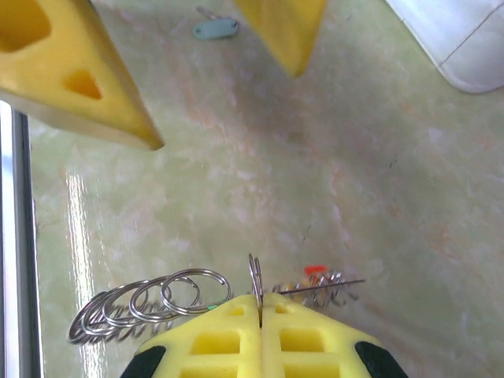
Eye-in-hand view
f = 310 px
<question>After a left-right flip of the image, is the pale teal key at pixel (214, 29) to the left or right of the red key tag at pixel (315, 269)?</question>
<answer>Right.</answer>
<question>Fill the blank with left or right so the sentence is correct for the camera view: 'The gripper is not to the ___ of the red key tag at pixel (315, 269).'</question>
<answer>Right.</answer>
<question>Nudging the pale teal key at pixel (214, 29) sideways with fingers on its left side in the camera's view: away from the gripper or toward the gripper?</question>
<answer>Toward the gripper.</answer>
